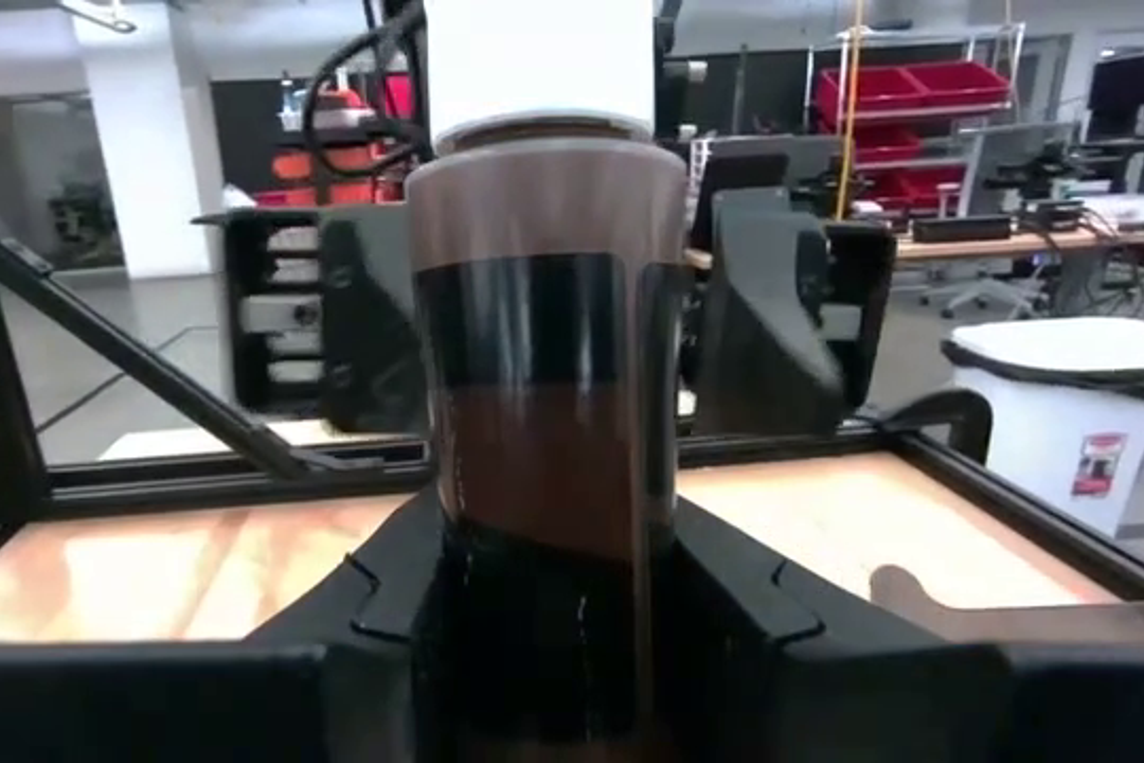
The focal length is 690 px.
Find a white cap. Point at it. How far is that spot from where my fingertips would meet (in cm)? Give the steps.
Where the fingertips would meet: at (541, 502), depth: about 10.9 cm
White cap: at (534, 60), depth: about 8.0 cm
Ahead = object depth - fingertip depth = 8.0 - 10.9 = -2.9 cm
Right of the fingertips: about -0.4 cm
Down from the fingertips: about -5.7 cm
Distance = sqrt(ahead^2 + right^2 + down^2) = sqrt((-2.9)^2 + (-0.4)^2 + (-5.7)^2) = 6.4 cm
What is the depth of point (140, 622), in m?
0.418
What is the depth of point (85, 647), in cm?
3.5
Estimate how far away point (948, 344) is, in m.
1.709
